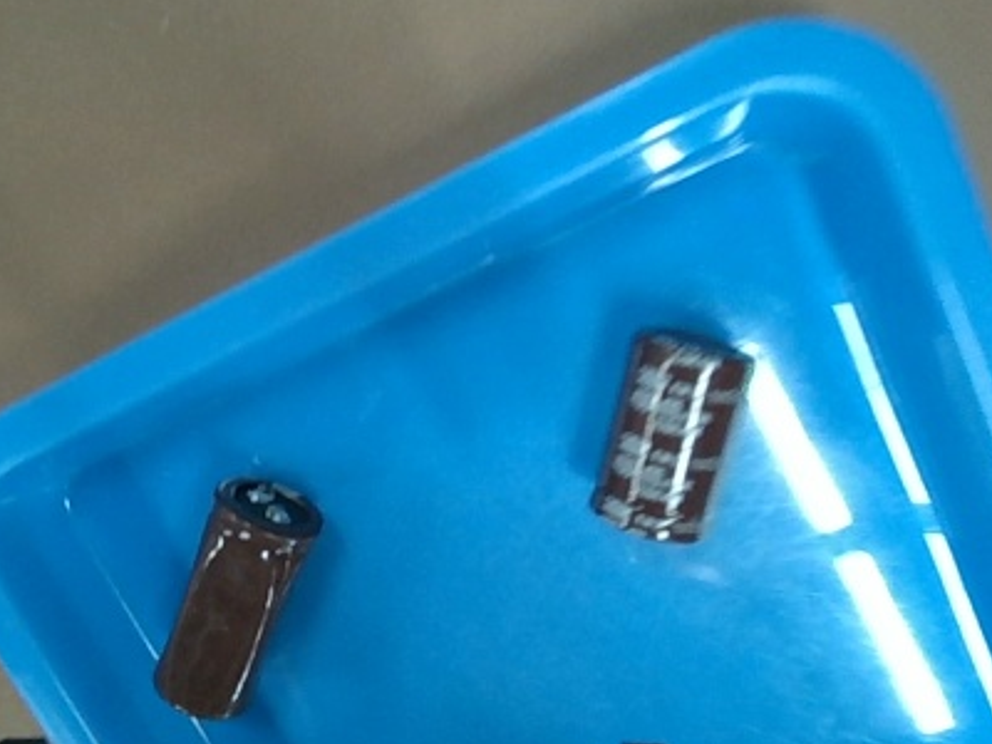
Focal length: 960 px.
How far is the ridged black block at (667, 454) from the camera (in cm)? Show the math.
True size: about 4.8 cm
Edges: (647, 536), (698, 337)
Size in pixels = sqrt((698 - 647)^2 + (536 - 337)^2) = 205 px
Distance = focal length * true size / size in pixels = 960 * 4.8 / 205 = 22.5 cm
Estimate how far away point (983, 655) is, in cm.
25.2
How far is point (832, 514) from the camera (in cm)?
24.7
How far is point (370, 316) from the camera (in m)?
0.240
